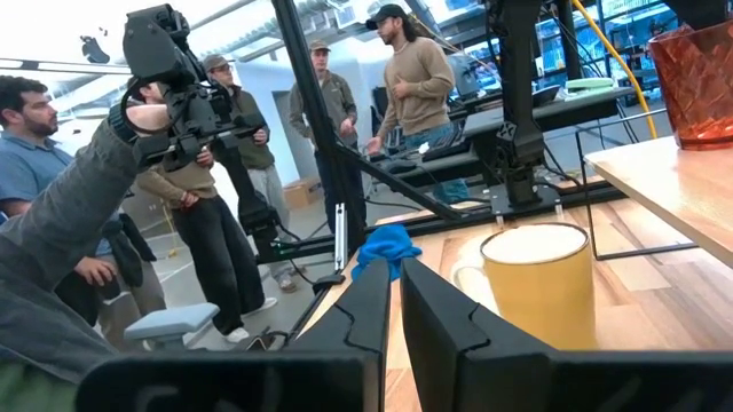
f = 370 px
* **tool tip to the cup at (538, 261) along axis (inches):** 6.5
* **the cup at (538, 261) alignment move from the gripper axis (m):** 0.129 to the right, then 0.087 down
